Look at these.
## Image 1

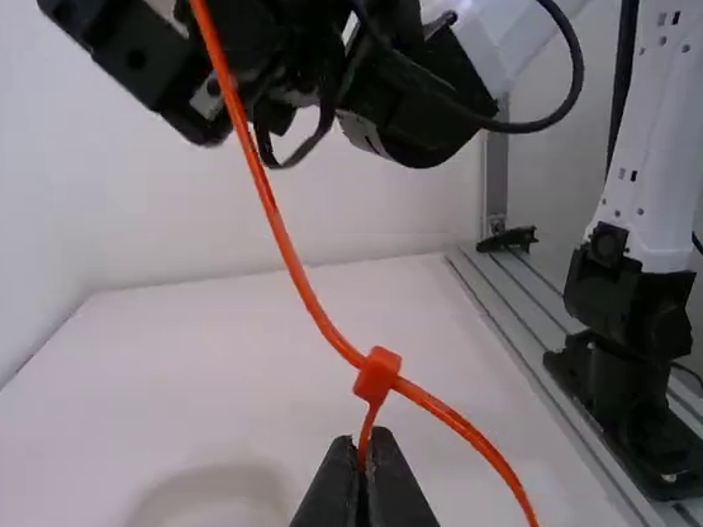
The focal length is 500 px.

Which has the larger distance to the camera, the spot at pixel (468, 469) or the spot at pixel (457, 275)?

The more distant is the spot at pixel (457, 275).

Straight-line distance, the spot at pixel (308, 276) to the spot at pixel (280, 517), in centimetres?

I get 55.0 cm.

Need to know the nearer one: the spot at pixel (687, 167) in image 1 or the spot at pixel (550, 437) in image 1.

That would be the spot at pixel (687, 167) in image 1.

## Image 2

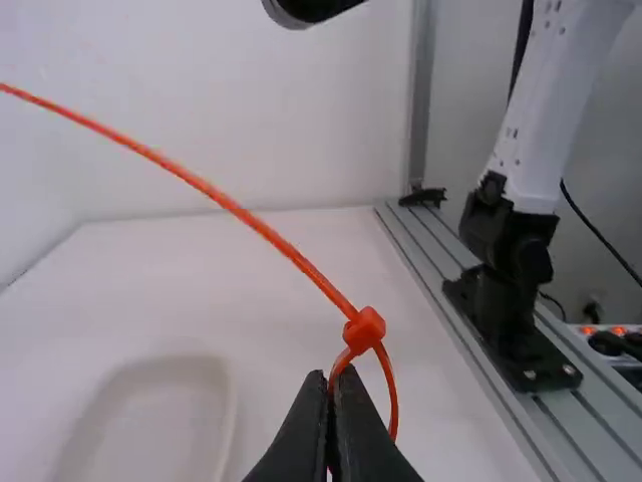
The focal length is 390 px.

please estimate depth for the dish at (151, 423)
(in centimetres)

I'd estimate 38.2 cm.

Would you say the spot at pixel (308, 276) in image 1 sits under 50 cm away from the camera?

Nope

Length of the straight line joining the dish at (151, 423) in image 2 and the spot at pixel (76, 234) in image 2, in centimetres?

62.3 cm

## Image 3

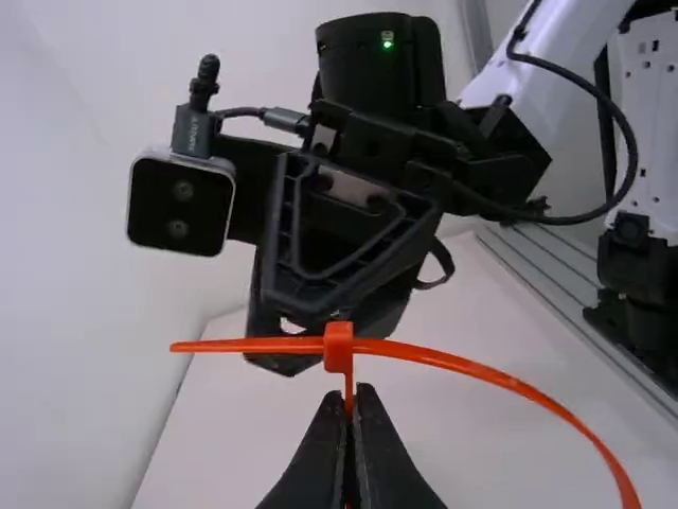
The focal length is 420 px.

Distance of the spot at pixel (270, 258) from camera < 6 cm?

Nope

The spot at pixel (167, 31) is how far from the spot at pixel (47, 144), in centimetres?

31.2 cm or so.

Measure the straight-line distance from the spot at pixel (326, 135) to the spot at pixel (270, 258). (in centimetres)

7.8 cm or so.

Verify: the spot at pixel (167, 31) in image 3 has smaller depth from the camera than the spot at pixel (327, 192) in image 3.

Nope

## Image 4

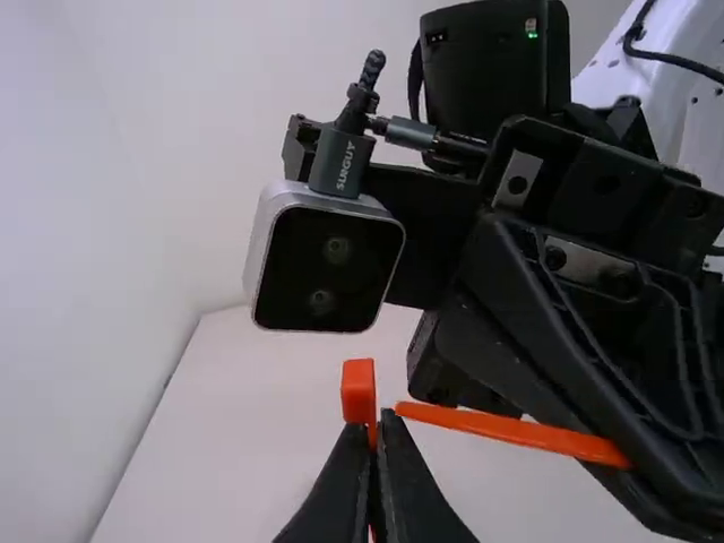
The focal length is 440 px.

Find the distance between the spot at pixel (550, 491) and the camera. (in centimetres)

Approximately 45.0 cm.

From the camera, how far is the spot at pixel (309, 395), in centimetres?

I'd say 67.2 cm.

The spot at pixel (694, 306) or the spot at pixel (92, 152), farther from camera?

The spot at pixel (92, 152), I'd say.

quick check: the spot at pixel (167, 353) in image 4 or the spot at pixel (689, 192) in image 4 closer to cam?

The spot at pixel (689, 192) in image 4 sits closer.

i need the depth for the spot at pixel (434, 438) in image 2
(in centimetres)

The camera is 36.7 cm from the spot at pixel (434, 438) in image 2.

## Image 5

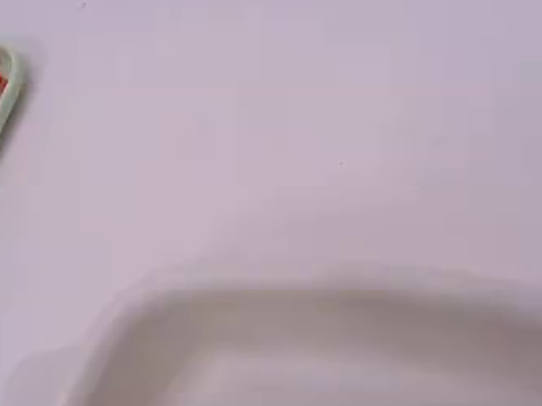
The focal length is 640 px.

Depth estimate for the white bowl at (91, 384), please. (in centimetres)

I'd say 20.6 cm.

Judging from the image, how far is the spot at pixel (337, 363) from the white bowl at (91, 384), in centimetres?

That's roughly 8.5 cm.

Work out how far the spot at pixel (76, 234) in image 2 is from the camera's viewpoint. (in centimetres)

The depth is 84.0 cm.

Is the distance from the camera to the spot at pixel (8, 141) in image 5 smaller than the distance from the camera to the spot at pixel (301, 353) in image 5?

Nope

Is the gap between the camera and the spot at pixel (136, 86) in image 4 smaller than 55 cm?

Nope

